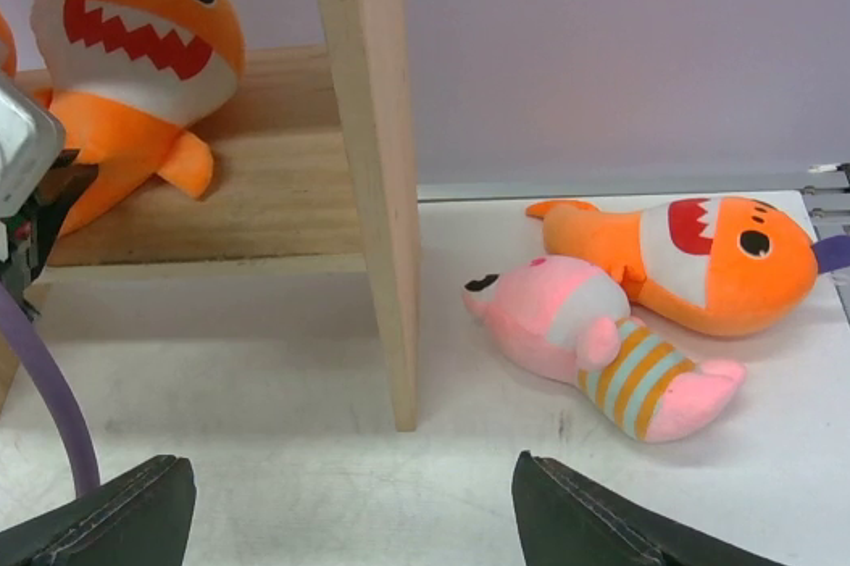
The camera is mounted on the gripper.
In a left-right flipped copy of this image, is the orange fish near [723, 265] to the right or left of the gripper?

left

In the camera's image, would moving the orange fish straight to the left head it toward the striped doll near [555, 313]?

yes

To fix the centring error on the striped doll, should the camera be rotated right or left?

right

